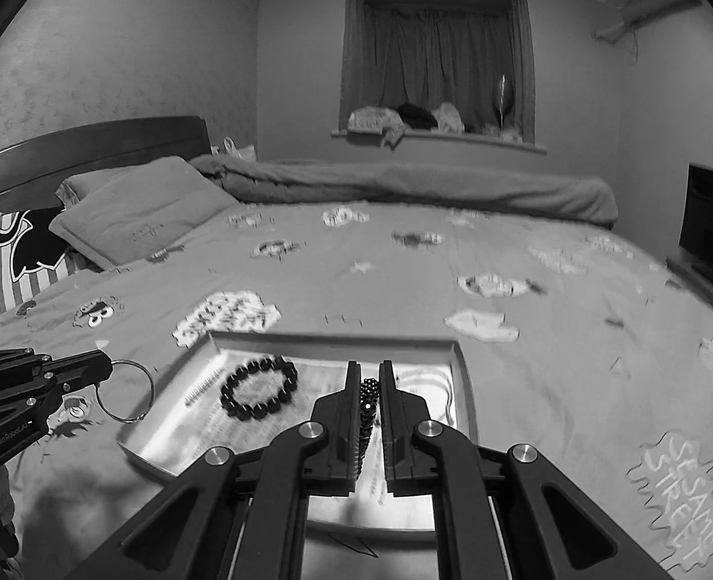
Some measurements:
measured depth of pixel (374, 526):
6.2 inches.
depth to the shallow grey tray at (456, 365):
10.7 inches.
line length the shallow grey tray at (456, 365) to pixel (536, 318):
7.5 inches.
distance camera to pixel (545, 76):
57.6 inches.
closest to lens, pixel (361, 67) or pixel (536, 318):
Pixel (536, 318).
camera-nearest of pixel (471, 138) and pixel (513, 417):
Pixel (513, 417).
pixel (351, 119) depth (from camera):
78.4 inches.
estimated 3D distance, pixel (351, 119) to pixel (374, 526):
91.5 inches.
